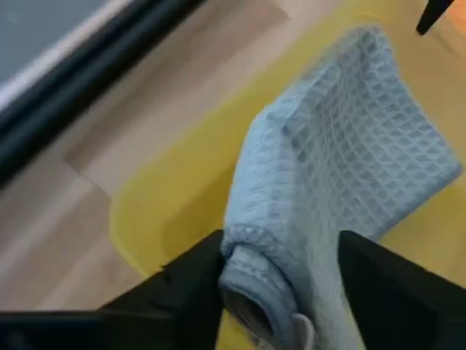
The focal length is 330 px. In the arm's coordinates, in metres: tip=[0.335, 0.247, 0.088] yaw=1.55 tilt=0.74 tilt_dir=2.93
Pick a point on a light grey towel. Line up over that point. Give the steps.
Light grey towel: pixel (347, 159)
Where the gripper would land: (284, 244)
Offset right in the picture: about 0.043 m
Offset up in the picture: about 0.051 m
Picture right, in the arm's axes = (cos(yaw), sin(yaw)) = (cos(1.55), sin(1.55)) = (0.021, 1.000)
Picture up, in the arm's axes = (-sin(yaw), cos(yaw)) = (-1.000, 0.021)
Move = offset right * picture right + offset up * picture up = 0.043 * (0.021, 1.000) + 0.051 * (-1.000, 0.021) = (-0.050, 0.044) m
New position = tip + move = (0.335, 0.247) + (-0.050, 0.044) = (0.285, 0.291) m
Distance to move = sqrt((-0.050)^2 + 0.044^2) = 0.067 m
Lined up already (within 0.02 m)? 0.067 >= 0.02, so no
